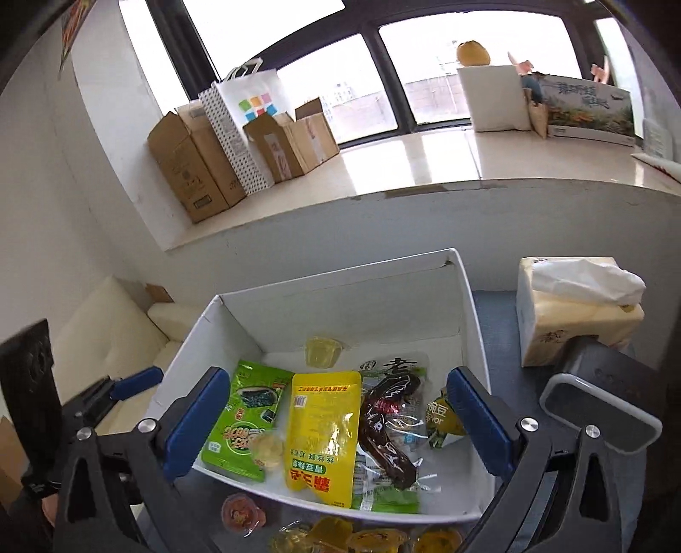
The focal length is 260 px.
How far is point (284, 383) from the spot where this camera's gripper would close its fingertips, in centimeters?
19.8

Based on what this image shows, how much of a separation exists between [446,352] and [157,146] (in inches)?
38.28

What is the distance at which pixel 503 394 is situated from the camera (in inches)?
8.05

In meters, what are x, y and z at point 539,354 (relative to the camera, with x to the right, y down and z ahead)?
(0.196, 0.058, 0.191)

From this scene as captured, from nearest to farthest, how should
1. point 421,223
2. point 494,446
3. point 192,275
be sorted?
point 494,446
point 421,223
point 192,275

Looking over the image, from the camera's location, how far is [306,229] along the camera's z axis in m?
0.456

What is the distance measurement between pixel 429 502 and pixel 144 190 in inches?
40.05

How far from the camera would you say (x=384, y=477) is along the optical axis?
17.3 cm

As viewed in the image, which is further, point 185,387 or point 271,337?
point 271,337

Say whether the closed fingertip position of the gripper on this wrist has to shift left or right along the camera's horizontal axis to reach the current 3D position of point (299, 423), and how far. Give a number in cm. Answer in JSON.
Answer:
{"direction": "left", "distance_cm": 3.5}

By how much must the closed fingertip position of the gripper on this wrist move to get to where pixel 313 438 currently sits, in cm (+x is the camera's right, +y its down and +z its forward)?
(-2.0, 9.2, 7.9)

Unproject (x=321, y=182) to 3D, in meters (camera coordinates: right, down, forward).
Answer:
(-0.031, -0.240, 0.524)

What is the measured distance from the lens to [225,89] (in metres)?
0.539

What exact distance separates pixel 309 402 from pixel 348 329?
10.0 cm

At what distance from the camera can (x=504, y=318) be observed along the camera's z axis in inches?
10.59

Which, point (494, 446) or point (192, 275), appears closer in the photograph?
point (494, 446)

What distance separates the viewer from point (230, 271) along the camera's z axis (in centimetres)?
64.8

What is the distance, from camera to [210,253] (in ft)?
2.056

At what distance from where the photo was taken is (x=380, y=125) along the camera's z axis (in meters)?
0.759

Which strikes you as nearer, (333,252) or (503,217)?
(503,217)

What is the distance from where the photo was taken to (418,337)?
288 mm

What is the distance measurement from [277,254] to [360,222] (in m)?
0.207

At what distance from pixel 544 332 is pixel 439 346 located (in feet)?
0.408

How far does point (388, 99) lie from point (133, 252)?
3.770 ft

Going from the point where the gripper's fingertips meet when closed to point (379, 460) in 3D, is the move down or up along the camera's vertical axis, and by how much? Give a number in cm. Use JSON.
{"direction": "down", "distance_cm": 10.2}

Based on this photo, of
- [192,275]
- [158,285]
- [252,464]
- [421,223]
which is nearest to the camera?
[252,464]

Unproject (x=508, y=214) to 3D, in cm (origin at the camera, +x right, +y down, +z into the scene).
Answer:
(23.6, -10.9, 28.7)
